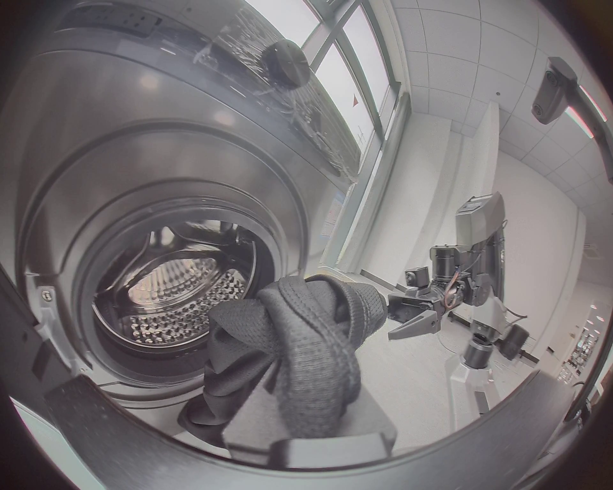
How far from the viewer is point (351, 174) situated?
342 mm

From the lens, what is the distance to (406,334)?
16.7cm

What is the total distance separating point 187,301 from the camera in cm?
44.7

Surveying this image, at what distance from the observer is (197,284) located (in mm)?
481

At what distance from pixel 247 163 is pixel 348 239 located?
199.4 centimetres

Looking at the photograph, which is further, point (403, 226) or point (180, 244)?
point (403, 226)

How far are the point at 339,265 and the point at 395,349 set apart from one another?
1311mm

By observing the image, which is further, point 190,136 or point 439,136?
point 439,136

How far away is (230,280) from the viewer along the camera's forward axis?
20.79 inches

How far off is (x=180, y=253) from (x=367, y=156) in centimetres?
208.9

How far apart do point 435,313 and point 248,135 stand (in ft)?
0.977

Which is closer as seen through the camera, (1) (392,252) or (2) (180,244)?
(2) (180,244)

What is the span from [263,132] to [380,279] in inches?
94.85

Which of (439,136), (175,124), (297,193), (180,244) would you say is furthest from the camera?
(439,136)

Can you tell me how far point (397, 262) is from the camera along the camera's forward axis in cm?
211.4

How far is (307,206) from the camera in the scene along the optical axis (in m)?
0.280

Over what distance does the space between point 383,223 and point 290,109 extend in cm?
233.5

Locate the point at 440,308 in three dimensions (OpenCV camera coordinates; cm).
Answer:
(20.8, 9.8, 20.4)

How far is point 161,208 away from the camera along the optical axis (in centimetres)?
11.3

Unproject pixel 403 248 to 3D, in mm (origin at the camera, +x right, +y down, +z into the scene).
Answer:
(1329, 49, 2084)

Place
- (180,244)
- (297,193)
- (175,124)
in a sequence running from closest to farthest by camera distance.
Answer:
(175,124), (297,193), (180,244)

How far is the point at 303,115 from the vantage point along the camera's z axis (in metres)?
0.172

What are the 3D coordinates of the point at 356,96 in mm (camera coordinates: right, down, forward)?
(466, -1384, 1191)
